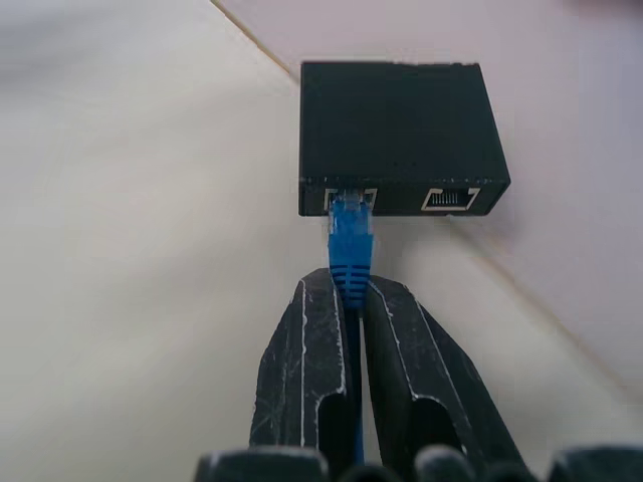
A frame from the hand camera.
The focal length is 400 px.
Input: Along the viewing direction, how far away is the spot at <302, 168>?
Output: about 0.100 meters
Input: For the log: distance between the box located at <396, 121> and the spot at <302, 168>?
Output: about 0.030 meters
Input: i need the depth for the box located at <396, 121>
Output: about 0.107 meters
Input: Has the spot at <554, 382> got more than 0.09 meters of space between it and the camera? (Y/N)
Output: Y
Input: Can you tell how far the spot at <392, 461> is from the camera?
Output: about 0.064 meters
